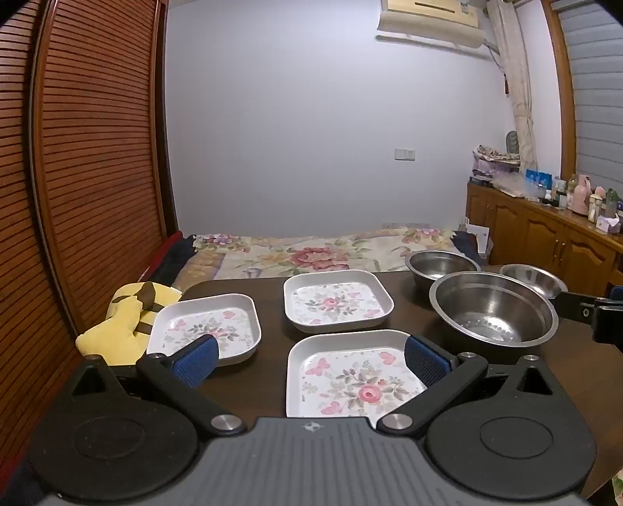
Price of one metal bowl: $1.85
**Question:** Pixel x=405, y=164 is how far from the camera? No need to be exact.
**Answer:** 214 cm

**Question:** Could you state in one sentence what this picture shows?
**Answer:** The picture shows a gripper in front of a table set with floral trays and metal bowls in a bedroom.

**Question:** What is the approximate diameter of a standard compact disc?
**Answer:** About 12 centimetres.

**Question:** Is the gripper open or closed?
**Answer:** It is open.

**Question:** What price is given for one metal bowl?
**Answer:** The price given for one metal bowl is $1.85.

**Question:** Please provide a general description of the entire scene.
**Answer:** A dark gripper with blue pads reaches over a brown table that holds three white floral trays and three metal bowls. Behind the table is a bed with a flowered cover, with a yellow plush toy to the left. A slatted wooden wardrobe stands on the left, and a wooden cabinet covered with various items stands near a window on the right.

